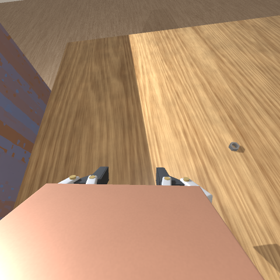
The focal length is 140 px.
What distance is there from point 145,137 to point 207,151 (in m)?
0.107

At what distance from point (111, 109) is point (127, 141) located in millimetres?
88

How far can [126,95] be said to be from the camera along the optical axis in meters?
0.316

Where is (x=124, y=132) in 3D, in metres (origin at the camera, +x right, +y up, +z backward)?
(-0.028, 0.015, -0.263)

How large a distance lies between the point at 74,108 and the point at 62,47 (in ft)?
6.945

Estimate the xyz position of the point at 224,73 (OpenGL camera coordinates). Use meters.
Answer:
(0.204, 0.161, -0.330)

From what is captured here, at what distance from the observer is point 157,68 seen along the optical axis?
14.25 inches

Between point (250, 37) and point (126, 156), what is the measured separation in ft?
1.687

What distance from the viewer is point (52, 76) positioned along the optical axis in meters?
1.531

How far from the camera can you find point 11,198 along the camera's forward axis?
384 mm

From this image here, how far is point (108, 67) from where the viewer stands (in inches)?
14.98

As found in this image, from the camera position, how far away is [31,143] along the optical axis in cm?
47.9

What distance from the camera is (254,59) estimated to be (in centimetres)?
34.9

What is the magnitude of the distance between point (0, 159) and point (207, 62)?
23.04 inches

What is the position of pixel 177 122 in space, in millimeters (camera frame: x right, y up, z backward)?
(73, 33, -264)

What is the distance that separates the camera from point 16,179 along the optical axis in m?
0.404

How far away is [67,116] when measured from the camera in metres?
0.296

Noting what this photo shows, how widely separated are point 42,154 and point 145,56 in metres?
0.350
